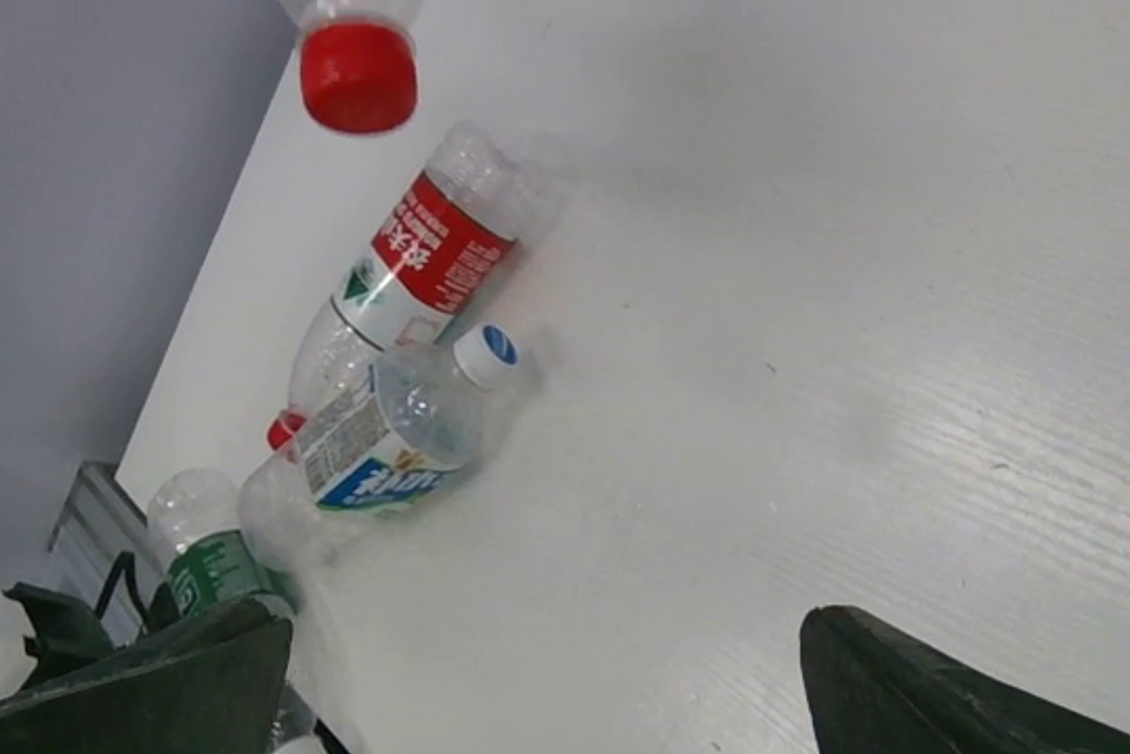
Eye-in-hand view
[request] With fake shallow focus locked on the nearest part of the scene, which of the white cap at pixel (486, 353) or the bottle at pixel (356, 61) would look crisper?
[reply] the bottle
[request] Suppose you stand behind the camera facing the same way. Which shoulder, right or left, is the bottle at pixel (356, 61) farther from?
[reply] right
[request] Which side of centre, right or left, is the only one the bottle at pixel (356, 61) is present in?
[reply] left
